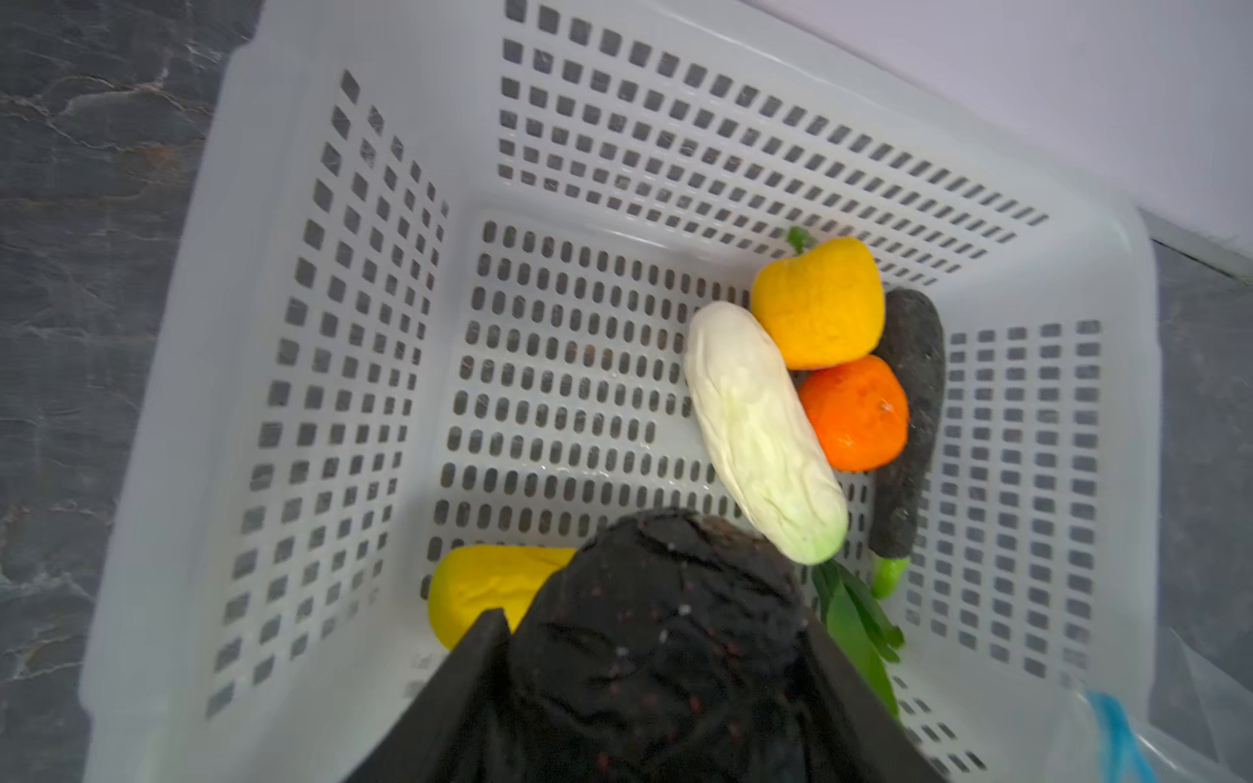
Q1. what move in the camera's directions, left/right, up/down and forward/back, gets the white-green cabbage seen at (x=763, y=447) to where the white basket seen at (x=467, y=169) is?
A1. left: 0.133 m; up: 0.115 m; back: 0.009 m

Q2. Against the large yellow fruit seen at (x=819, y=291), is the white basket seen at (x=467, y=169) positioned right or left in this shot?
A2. left

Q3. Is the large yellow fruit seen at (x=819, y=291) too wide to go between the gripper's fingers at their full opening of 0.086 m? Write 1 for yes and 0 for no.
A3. 0

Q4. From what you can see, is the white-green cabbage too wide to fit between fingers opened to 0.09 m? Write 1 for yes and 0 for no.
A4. 0

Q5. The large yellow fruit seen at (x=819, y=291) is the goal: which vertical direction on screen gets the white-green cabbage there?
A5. up

